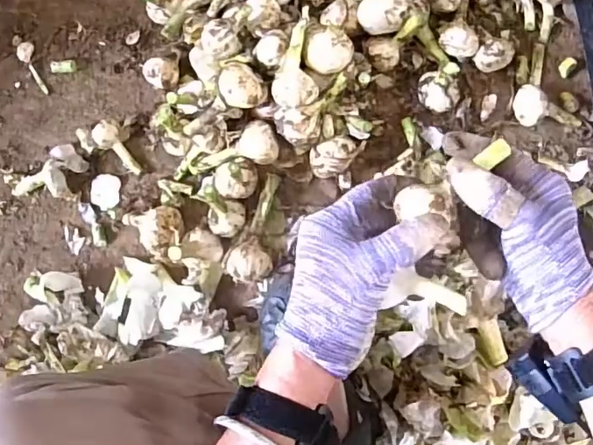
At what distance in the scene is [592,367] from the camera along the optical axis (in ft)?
0.968

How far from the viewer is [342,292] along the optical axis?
312 mm

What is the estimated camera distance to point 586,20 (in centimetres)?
63.0

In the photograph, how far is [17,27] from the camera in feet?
2.405

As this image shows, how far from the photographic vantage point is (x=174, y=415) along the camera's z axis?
0.356 metres

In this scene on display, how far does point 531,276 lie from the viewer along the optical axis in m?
0.309

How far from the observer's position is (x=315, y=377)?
31.7 centimetres

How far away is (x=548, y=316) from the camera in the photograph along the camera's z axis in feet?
1.022

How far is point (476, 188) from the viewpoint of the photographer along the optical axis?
316mm
